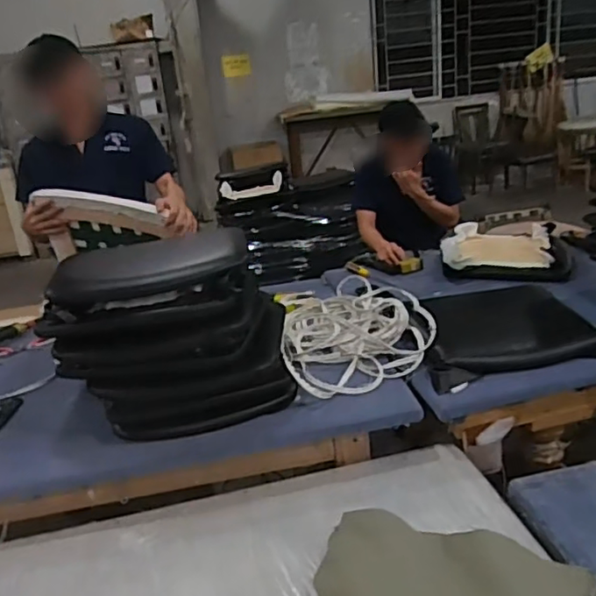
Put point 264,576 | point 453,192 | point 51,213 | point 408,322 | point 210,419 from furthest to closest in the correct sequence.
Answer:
point 453,192
point 51,213
point 408,322
point 210,419
point 264,576

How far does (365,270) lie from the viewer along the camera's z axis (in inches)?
83.67

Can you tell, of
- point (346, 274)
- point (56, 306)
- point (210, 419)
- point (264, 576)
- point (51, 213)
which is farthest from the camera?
point (346, 274)

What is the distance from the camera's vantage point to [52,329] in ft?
4.118

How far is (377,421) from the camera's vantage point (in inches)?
52.85

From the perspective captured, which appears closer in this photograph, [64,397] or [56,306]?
[56,306]

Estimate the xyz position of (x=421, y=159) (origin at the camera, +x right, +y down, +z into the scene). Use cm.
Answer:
(48.6, -54.5, 234.5)

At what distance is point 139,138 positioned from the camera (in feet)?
6.572

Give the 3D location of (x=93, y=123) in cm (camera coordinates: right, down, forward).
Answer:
(-67.1, -57.3, 194.8)

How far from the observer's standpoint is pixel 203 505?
4.395ft

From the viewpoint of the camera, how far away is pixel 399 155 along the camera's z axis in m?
2.433

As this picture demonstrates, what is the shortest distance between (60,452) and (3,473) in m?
0.123

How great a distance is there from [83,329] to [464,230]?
1550mm

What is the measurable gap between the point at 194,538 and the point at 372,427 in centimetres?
45.0

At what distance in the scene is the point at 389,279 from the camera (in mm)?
2092

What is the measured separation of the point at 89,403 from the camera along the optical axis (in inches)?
59.41

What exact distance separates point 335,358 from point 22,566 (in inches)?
33.28

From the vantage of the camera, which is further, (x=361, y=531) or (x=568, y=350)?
(x=568, y=350)

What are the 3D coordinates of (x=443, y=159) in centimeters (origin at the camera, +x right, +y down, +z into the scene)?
(60.4, -57.2, 246.0)

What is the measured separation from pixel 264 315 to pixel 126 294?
1.144 feet

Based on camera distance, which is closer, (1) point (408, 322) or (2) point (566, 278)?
(1) point (408, 322)

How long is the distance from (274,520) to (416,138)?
63.07 inches

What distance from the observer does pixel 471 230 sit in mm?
2257
